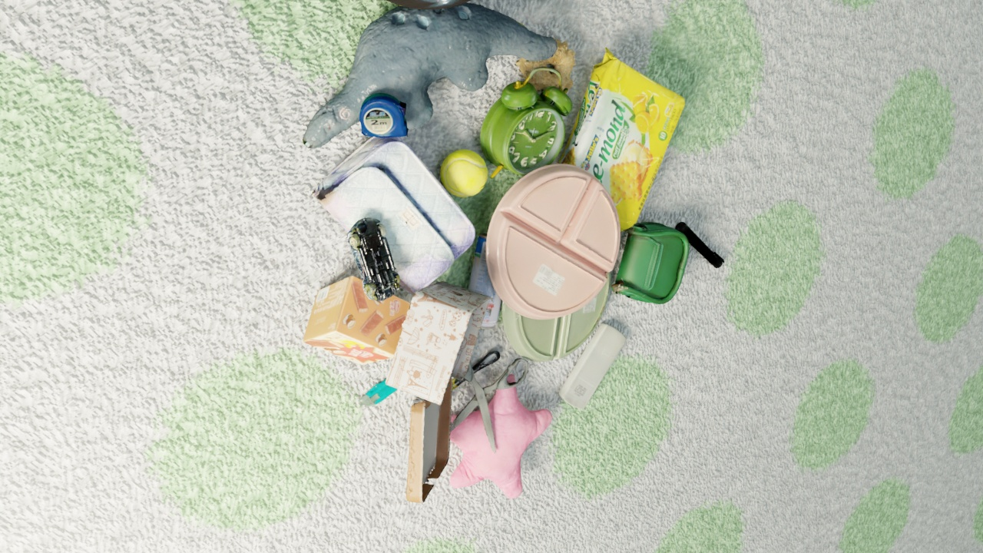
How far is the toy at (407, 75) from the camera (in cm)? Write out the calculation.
Endpoints: (303, 141), (524, 25)
Physical span ≈ 31.2 cm
Span in pixels = √((524 - 303)² + (141 - 25)²) = 250 px
Focal length ≈ 700 px
Distance from the camera = focal length · physical span / span in pixels = 700 · 31.2 / 250 = 87.4 cm
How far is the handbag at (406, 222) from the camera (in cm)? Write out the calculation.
Endpoints: (345, 159), (451, 265)
Physical span ≈ 19.7 cm
Span in pixels = √((451 - 345)² + (265 - 159)²) = 150 px
Distance from the camera = focal length · physical span / span in pixels = 700 · 19.7 / 150 = 91.9 cm
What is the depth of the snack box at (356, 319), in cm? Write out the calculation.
Endpoints: (312, 306), (400, 335)
Physical span ≈ 12.1 cm
Span in pixels = √((400 - 312)² + (335 - 306)²) = 93 px
Distance from the camera = focal length · physical span / span in pixels = 700 · 12.1 / 93 = 91.1 cm
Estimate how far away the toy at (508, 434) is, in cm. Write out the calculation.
Endpoints: (512, 385), (470, 485)
Physical span ≈ 16.9 cm
Span in pixels = √((512 - 470)² + (485 - 385)²) = 108 px
Distance from the camera = focal length · physical span / span in pixels = 700 · 16.9 / 108 = 109.5 cm
